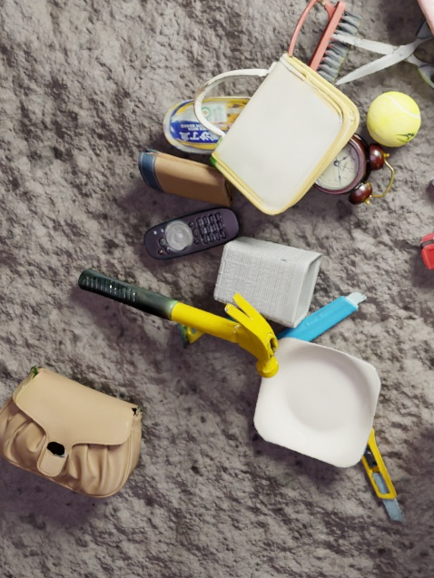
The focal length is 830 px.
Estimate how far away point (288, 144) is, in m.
0.963
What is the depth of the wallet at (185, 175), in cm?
106.5
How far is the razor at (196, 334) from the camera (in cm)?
113.4
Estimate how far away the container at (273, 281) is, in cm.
108.0
